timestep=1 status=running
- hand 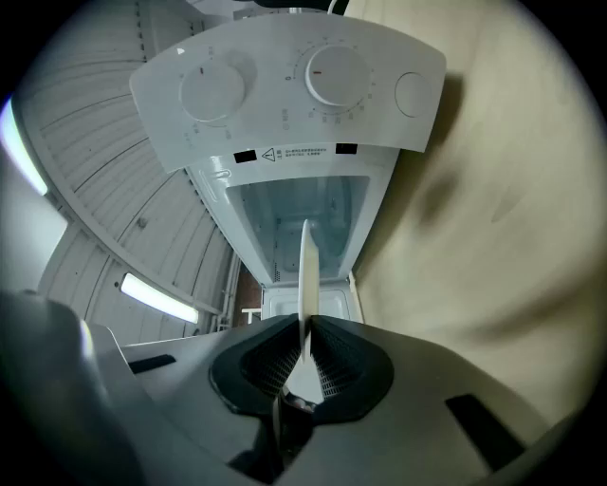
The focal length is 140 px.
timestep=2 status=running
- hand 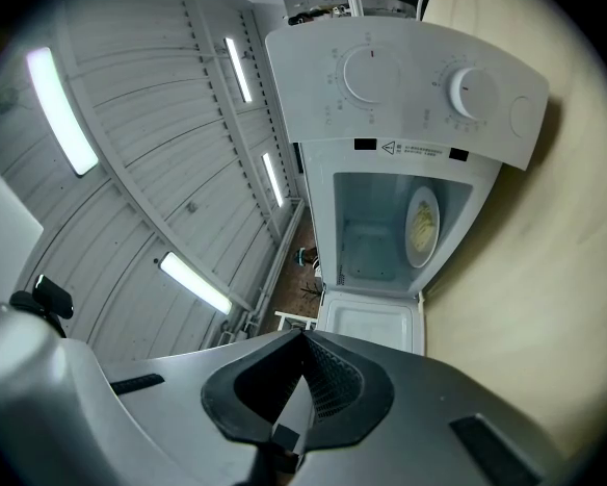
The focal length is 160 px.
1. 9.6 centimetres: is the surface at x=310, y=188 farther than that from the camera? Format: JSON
{"answer": true}
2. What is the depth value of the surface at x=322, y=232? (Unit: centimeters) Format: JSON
{"answer_cm": 25.2}
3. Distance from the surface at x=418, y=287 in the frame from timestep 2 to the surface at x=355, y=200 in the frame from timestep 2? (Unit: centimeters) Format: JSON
{"answer_cm": 30.4}
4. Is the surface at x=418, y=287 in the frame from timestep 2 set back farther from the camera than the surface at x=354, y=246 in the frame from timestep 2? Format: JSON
{"answer": false}
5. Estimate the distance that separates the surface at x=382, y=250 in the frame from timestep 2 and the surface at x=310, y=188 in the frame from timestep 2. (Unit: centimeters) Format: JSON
{"answer_cm": 34.6}
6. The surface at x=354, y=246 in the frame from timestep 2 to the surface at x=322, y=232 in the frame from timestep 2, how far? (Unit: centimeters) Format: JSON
{"answer_cm": 25.0}
